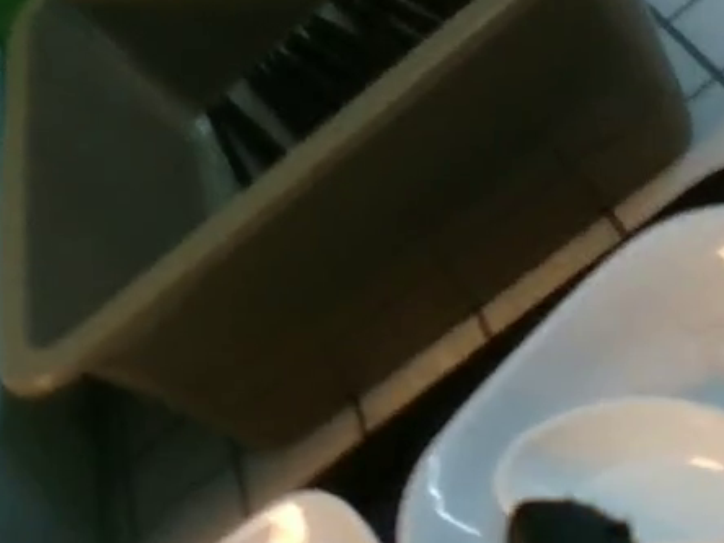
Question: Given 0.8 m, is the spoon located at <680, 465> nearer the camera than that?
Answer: Yes

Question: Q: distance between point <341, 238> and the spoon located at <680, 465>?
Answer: 0.117 m

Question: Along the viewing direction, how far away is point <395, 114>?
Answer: 0.391 m

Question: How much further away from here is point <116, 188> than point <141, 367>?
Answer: 0.126 m

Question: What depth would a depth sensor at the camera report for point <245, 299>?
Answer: 0.426 m

